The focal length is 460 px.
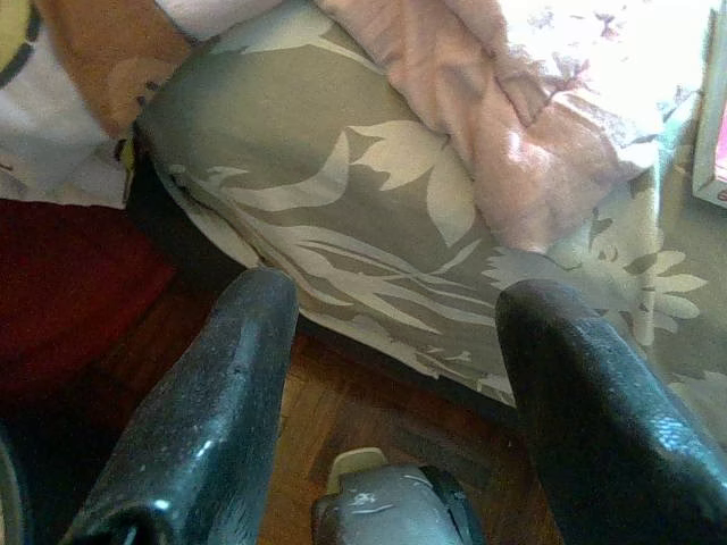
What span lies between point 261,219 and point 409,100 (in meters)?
0.124

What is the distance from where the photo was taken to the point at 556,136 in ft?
0.563

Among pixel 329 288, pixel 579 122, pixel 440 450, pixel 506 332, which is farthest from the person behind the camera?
pixel 440 450

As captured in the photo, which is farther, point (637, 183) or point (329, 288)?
point (329, 288)

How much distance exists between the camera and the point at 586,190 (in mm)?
179

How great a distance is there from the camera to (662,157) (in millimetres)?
202

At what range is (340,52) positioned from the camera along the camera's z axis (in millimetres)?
210

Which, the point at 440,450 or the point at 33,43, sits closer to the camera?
the point at 33,43

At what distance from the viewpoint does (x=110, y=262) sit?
508mm

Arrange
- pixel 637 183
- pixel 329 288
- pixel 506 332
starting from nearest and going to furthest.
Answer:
1. pixel 506 332
2. pixel 637 183
3. pixel 329 288

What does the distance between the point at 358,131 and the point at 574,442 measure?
0.583 ft

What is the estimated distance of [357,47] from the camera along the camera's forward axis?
208mm

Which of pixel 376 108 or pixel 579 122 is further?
pixel 376 108

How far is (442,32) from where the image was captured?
182mm

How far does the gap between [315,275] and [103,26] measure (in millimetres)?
181

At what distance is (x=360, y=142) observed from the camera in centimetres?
21.8

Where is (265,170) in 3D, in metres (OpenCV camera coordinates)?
(-0.053, -0.053, 0.245)

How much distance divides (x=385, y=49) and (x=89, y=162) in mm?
177

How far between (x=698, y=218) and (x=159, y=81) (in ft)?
0.811

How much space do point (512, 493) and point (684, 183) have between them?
468 millimetres

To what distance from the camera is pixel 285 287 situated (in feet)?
0.310

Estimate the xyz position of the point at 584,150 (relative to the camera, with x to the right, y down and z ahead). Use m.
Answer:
(0.082, -0.045, 0.171)

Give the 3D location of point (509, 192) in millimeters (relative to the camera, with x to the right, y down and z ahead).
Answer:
(57, -31, 182)
